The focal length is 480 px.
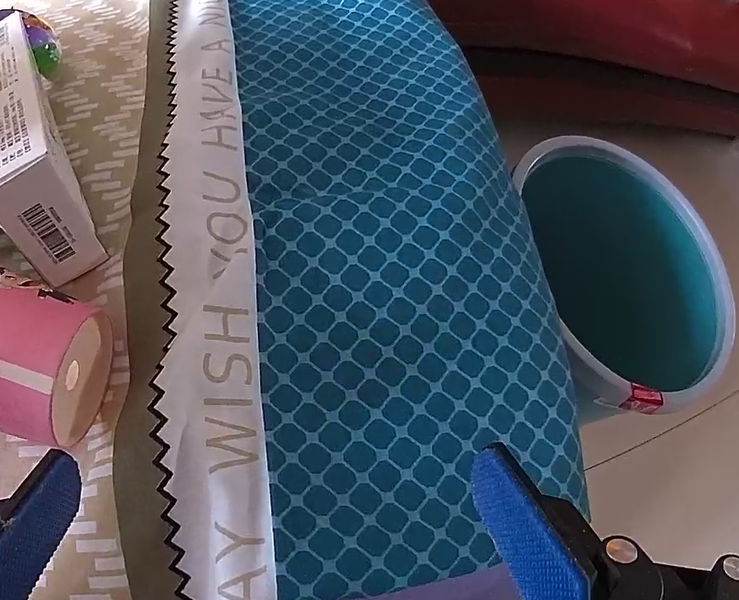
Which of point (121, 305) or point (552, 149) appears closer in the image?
point (121, 305)

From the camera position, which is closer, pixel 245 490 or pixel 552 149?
pixel 245 490

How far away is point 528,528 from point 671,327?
1.327ft

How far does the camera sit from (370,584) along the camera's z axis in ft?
0.465

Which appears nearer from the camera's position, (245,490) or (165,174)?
(245,490)

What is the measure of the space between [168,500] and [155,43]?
275 mm

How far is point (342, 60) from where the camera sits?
0.271 meters

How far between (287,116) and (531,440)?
19.7 cm

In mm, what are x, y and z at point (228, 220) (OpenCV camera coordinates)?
(-61, -35, 201)

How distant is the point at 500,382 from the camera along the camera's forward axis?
188 mm

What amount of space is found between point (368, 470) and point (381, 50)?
0.811ft

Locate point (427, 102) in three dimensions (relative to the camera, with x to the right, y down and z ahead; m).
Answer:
(0.037, -0.112, 0.258)

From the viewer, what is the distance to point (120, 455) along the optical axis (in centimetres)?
14.8

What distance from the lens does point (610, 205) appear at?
0.417m

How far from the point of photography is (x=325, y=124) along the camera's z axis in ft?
0.793

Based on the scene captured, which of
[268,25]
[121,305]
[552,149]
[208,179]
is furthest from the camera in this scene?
[552,149]

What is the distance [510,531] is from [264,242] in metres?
0.153

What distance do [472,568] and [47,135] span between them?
21.7 cm

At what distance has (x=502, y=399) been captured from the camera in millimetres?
185

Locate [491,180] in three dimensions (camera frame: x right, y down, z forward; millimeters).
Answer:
(64, -61, 236)

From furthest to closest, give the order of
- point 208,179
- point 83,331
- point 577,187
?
point 577,187 > point 208,179 > point 83,331

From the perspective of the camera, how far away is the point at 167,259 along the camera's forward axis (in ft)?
0.623

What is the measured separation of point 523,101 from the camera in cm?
80.4
